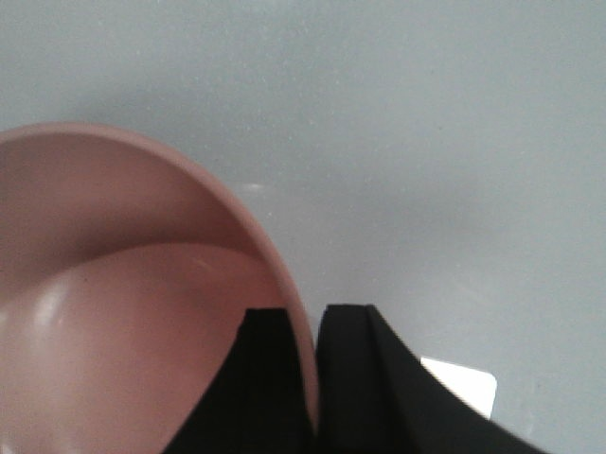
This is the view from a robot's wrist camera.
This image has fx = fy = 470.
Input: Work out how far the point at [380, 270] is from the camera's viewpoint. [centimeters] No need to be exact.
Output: 19
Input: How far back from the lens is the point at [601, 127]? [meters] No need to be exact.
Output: 0.19
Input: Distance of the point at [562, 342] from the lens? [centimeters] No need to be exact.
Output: 19
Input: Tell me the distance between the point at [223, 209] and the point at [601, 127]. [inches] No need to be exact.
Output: 6
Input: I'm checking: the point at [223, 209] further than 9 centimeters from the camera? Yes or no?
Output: yes
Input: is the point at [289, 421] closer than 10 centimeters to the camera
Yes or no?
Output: yes
